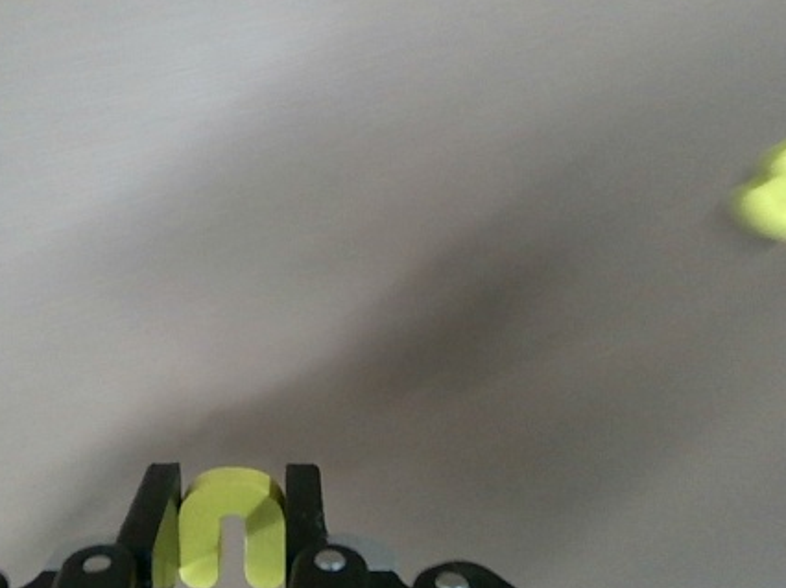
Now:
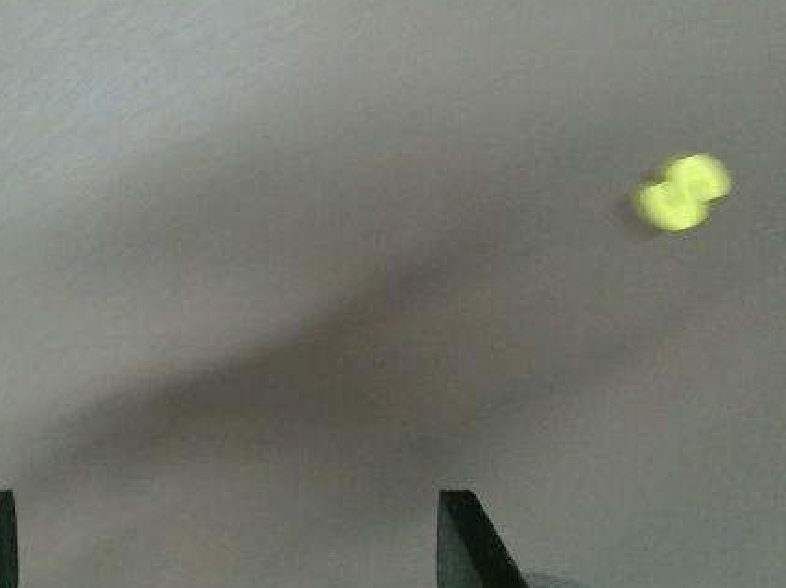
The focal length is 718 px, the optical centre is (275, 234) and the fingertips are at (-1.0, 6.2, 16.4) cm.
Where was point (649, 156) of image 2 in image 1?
[746, 148]
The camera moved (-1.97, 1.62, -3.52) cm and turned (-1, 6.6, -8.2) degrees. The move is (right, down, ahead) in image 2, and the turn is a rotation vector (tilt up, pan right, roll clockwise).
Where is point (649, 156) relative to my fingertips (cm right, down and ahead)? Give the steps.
Match in image 1: (746, 148)
Lens distortion: small
Corrected for the turn = (746, 148) rotated by (1, -6.6, 8.2) degrees = (644, 199)
Shift in y = 199 - 156 = 43 px
Pixels from centre = 199 - 234 = -35 px
Depth = (focal length × move down - pixels from centre × move ahead) / shift = (718 × 1.62 - (-35) × (-3.52)) / 43 = (1163.16 - 123.2) / 43 = 1039.96 / 43 = 24.2 cm
Right of the camera ≈ 12.8 cm
Down from the camera ≈ -2.7 cm
Offset = (right, down, depth) - fingertips = (12.8, -2.7, 24.2) - (-1.0, 6.2, 16.4) = (13.8, -8.9, 7.8) cm
Would the fingertips close on that exact spot? no
